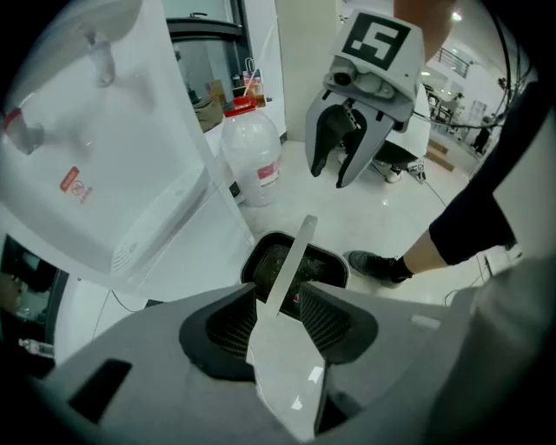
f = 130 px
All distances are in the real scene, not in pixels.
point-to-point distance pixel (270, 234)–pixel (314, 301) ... 32.2 cm
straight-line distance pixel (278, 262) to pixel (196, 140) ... 38.8 cm
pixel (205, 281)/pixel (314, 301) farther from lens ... pixel (205, 281)
